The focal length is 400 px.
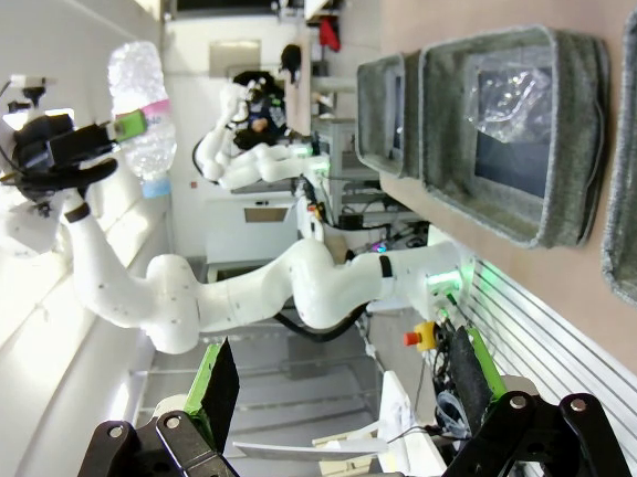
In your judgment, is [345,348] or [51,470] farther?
[345,348]

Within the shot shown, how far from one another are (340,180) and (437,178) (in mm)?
1740

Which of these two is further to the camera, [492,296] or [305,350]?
[305,350]

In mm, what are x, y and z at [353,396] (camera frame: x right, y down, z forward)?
(349, 1625, 3944)

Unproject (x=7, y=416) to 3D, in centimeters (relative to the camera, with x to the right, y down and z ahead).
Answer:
(-165.3, 93.5, 153.4)

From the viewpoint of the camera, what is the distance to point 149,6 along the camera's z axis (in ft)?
15.37

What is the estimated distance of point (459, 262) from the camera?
0.91 m

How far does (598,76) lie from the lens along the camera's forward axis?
0.978 ft

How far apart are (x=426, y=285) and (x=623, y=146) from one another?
69.5cm

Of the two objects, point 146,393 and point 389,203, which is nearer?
point 389,203

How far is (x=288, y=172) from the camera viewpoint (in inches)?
98.65

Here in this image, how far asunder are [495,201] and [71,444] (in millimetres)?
2889

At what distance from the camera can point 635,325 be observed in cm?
29.2

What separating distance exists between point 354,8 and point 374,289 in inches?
137.94

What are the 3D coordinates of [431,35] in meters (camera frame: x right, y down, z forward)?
(0.207, -0.376, 0.668)

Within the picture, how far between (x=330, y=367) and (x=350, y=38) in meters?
3.46

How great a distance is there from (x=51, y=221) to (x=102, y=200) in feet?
10.49

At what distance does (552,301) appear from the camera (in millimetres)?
422

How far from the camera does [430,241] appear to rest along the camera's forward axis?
1.06m

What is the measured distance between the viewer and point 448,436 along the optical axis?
98.4cm

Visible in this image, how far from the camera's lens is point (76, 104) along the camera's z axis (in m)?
2.72

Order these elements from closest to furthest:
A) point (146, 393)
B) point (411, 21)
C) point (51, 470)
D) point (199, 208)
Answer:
1. point (411, 21)
2. point (51, 470)
3. point (146, 393)
4. point (199, 208)

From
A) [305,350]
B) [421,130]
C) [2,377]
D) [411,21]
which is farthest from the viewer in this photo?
[305,350]
